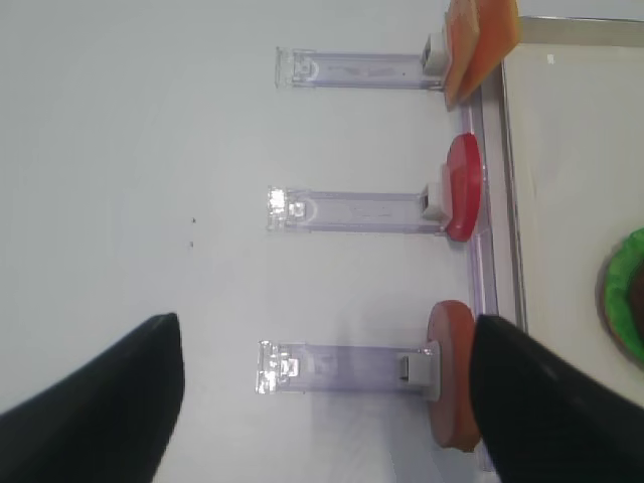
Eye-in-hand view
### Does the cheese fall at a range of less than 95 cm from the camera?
yes

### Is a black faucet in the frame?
no

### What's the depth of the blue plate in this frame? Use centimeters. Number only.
blue plate not visible

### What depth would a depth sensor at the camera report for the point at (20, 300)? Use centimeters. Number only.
39.5

